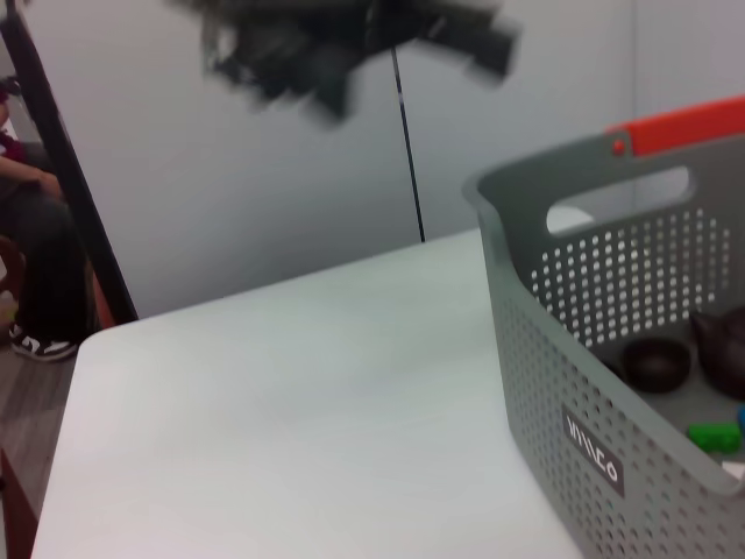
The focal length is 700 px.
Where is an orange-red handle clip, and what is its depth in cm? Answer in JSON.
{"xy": [687, 122], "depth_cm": 48.7}
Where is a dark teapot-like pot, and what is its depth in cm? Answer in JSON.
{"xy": [726, 348], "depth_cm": 49.9}
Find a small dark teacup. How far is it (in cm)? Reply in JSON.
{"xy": [659, 362], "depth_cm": 53.5}
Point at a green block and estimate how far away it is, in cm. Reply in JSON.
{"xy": [712, 438], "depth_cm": 47.6}
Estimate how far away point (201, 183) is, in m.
0.852
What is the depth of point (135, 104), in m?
0.795
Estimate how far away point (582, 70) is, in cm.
86.9
